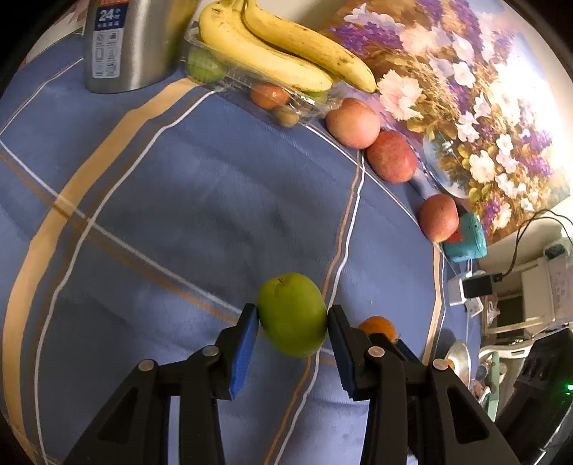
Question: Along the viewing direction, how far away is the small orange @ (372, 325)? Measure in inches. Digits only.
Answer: 6.0

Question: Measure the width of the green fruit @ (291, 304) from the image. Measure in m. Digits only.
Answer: 0.036

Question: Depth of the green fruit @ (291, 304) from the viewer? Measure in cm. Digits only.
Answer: 10.9

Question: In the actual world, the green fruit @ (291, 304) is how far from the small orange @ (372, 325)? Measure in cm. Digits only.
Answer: 8.1

